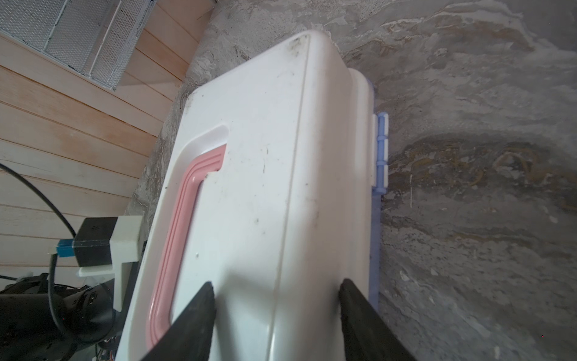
Estimate the camera's range to the spot at (48, 49). (in millimeters)

374

Is the separation between the spot at (292, 345) and the camera under 100 mm?

yes

What's the range from the camera to the spot at (477, 287)? (in millimeters)

142

Tell me which of the spot at (119, 89) and the spot at (130, 20) sits nearer to the lens.

spot at (130, 20)

Distance, the spot at (74, 131) to the spot at (292, 345)? (in millimeters)

707

How much is the distance from the spot at (119, 89) to the spot at (130, 20)? (in millimeters)

180

Checking: how far is the spot at (477, 287) from the spot at (315, 163)? (in millimeters)

141

